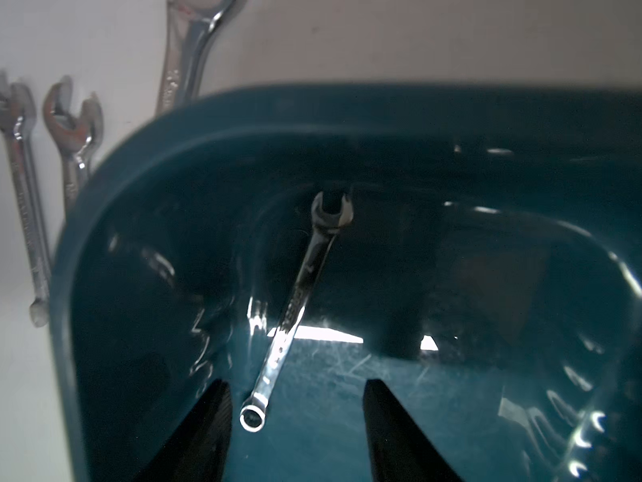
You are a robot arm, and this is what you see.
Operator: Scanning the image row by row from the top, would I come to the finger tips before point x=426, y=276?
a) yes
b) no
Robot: b
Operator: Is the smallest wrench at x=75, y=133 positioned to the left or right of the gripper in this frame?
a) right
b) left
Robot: b
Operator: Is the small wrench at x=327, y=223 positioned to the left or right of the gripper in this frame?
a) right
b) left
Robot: a
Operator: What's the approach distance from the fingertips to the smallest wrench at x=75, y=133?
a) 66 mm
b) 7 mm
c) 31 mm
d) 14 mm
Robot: a
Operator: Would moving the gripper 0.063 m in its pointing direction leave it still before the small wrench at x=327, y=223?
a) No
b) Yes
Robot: a
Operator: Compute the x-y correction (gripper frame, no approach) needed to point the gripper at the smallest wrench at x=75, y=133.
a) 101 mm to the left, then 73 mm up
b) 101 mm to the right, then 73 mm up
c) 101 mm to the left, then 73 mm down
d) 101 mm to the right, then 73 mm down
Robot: a
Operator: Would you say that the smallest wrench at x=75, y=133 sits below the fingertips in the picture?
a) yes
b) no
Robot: b
